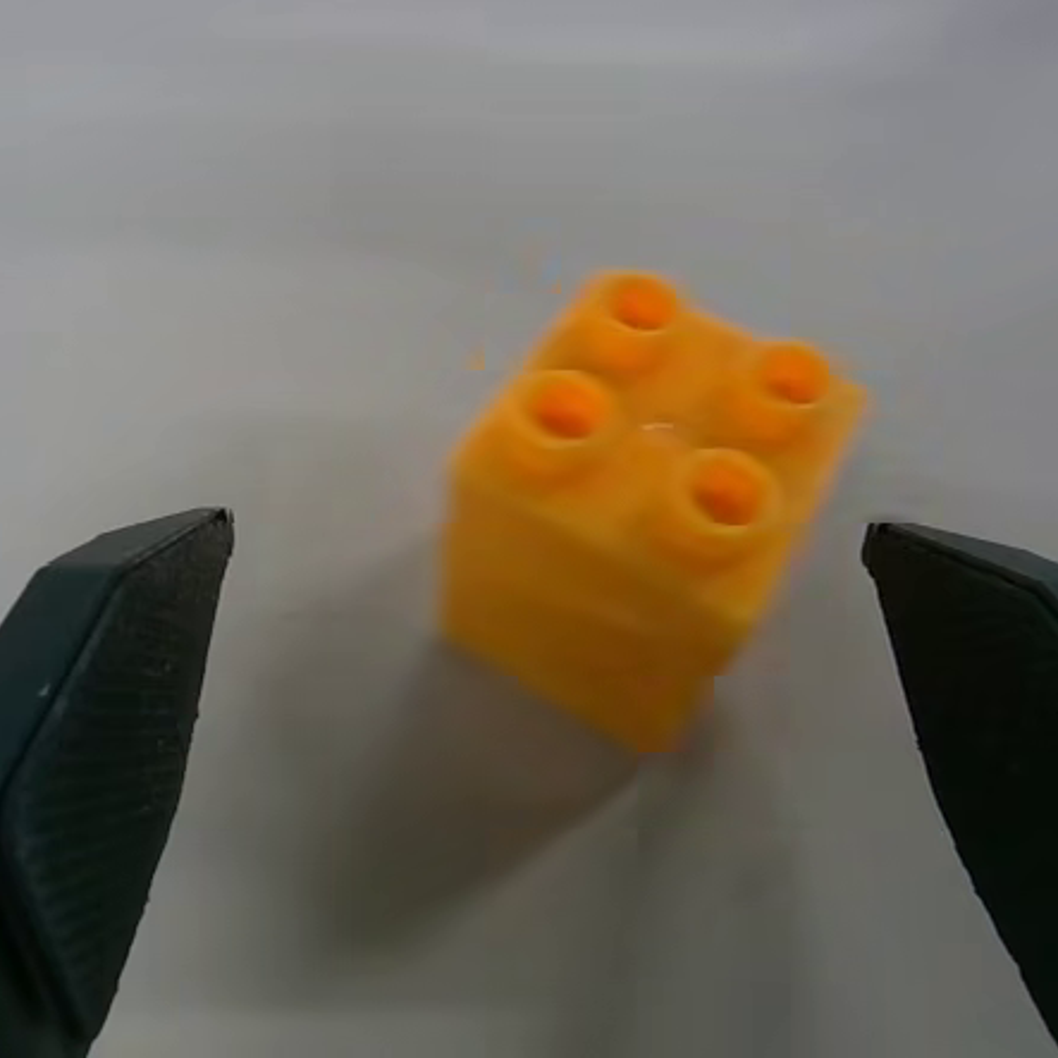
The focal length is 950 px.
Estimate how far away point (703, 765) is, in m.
0.108
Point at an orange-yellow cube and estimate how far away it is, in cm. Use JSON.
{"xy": [641, 483], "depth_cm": 9.3}
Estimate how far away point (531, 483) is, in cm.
9.3
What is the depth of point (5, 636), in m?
0.067
